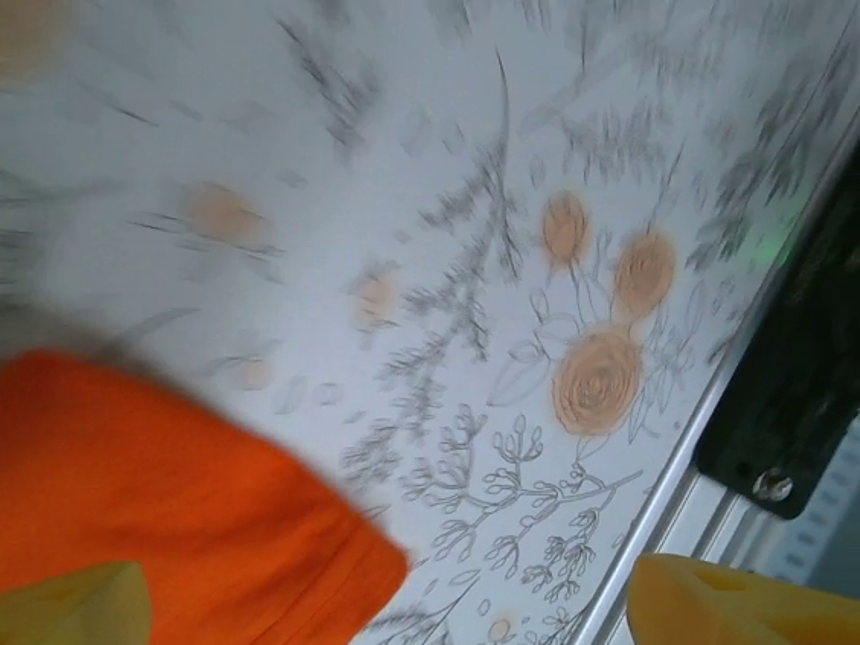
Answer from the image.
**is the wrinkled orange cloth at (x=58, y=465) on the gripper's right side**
no

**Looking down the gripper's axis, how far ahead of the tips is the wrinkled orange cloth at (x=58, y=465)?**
41 mm

